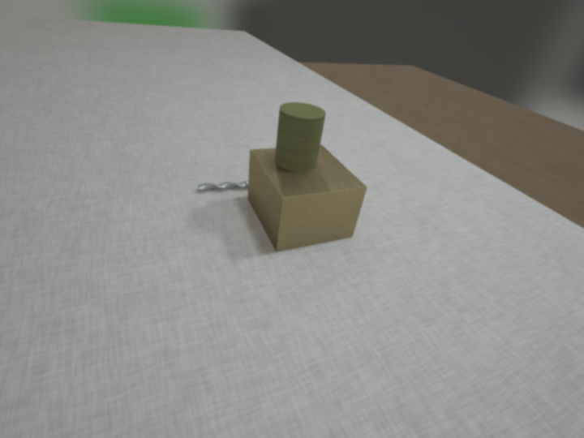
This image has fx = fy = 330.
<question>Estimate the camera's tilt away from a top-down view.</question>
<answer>approx. 54 degrees</answer>
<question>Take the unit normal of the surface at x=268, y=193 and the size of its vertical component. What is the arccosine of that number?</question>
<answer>approx. 90 degrees</answer>
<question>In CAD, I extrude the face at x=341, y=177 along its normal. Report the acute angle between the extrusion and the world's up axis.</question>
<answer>approx. 0 degrees</answer>
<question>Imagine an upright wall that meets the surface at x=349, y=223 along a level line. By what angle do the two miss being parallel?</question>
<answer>approx. 0 degrees</answer>
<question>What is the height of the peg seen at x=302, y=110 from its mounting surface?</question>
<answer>approx. 4 cm</answer>
